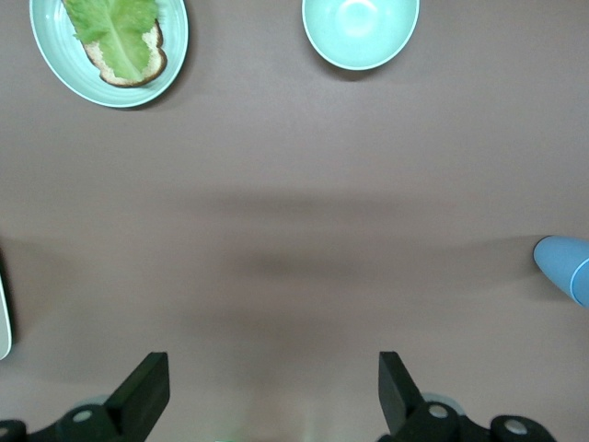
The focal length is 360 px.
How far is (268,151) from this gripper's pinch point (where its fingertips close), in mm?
386

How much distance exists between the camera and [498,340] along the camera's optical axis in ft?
1.91

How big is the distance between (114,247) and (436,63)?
0.54 meters

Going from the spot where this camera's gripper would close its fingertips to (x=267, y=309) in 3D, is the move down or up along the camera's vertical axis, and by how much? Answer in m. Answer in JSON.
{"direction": "down", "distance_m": 0.075}

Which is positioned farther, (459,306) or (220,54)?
(459,306)

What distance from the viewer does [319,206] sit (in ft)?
1.74

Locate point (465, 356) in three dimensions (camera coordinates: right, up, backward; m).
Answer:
(0.281, -0.220, -0.592)

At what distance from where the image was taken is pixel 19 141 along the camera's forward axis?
1.693ft

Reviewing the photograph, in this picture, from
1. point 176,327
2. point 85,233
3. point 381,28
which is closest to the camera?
point 381,28

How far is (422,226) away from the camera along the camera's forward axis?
1.751ft

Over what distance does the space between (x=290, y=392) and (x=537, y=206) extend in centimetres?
49.7

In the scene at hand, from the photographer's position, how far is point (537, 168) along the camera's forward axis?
19.92 inches

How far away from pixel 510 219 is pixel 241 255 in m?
0.41

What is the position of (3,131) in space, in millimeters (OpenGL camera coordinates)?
(-426, 136, -512)

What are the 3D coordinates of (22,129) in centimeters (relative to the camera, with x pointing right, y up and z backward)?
(-39.7, 13.8, -51.1)

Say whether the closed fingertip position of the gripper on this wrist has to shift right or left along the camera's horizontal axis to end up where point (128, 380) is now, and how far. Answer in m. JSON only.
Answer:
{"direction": "left", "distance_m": 0.049}

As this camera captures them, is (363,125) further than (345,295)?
No

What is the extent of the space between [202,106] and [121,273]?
11.55 inches

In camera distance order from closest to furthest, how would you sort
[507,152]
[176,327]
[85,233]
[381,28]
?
[381,28] < [507,152] < [85,233] < [176,327]

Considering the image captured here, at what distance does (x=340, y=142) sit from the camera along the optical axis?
1.654 feet

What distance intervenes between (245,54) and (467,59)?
0.30 m

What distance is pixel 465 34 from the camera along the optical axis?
1.517 feet

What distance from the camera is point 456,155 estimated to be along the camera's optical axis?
504 millimetres

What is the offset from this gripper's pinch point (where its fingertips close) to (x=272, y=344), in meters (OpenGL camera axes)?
(-0.031, -0.138, -0.432)

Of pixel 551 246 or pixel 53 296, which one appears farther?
pixel 53 296

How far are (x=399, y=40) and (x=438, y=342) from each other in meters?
0.46

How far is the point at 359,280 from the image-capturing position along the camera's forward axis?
560 mm
